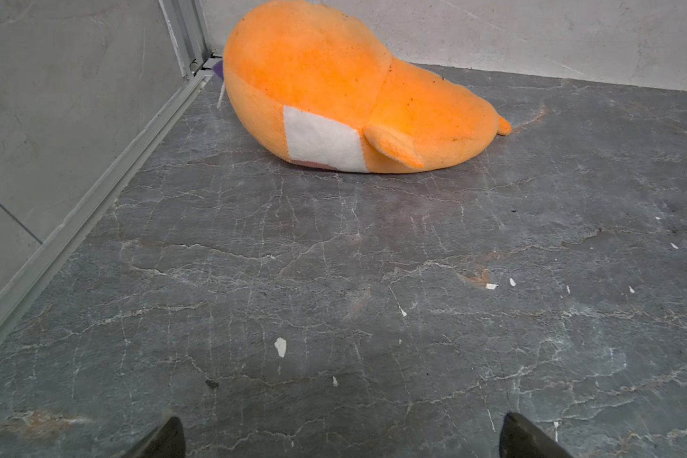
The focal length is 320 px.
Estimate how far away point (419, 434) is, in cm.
15.0
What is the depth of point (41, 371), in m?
0.16
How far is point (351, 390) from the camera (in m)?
0.16
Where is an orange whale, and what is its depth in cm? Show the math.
Position in the image: (347, 85)
Endpoints: (231, 32), (443, 168)
Apparent size = √((443 - 231)² + (168 - 32)²) = 252 px
Real size ≈ 16.3 cm
Distance from the camera = focal length · real size / apparent size = 320 · 16.3 / 252 = 20.7 cm
